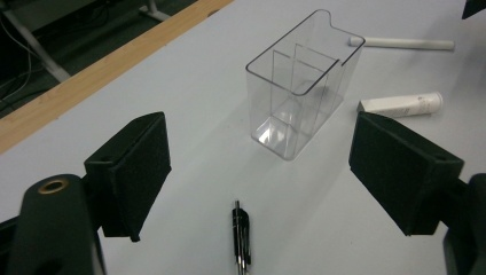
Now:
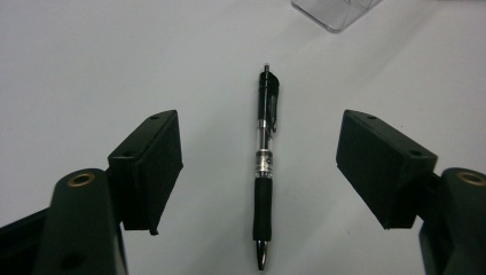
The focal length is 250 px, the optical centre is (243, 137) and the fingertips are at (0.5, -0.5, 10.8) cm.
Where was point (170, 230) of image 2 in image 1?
out of view
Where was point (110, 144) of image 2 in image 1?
out of view
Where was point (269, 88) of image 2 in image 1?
[241, 224]
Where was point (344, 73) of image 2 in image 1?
[300, 198]
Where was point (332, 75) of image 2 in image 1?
[291, 200]
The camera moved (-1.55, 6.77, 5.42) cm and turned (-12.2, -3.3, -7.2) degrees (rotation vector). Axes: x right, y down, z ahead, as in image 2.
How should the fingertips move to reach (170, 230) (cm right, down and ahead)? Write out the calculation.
Match in image 1: out of view, so can't triangulate
Depth by eye ≈ 16.1 cm
Right of the camera = (x − centre x) × depth / focal length = (170 − 243) × 16.1 / 250 = -4.7 cm
Down from the camera = (y − centre y) × depth / focal length = (230 − 137) × 16.1 / 250 = 6.0 cm
From the fingertips = (right, down, depth) − fingertips = (-4.7, 6.0, 16.1) − (0.5, -0.5, 10.8) = (-5.2, 6.5, 5.3) cm
Between the fingers? no
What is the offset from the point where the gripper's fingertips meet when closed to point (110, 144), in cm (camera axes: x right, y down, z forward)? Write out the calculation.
Match in image 1: out of view, so can't triangulate
Depth by eye ≈ 18.9 cm
Right of the camera = (x − centre x) × depth / focal length = (110 − 243) × 18.9 / 250 = -10.1 cm
Down from the camera = (y − centre y) × depth / focal length = (144 − 137) × 18.9 / 250 = 0.5 cm
From the fingertips = (right, down, depth) − fingertips = (-10.1, 0.5, 18.9) − (0.5, -0.5, 10.8) = (-10.6, 1.0, 8.1) cm
Between the fingers? no
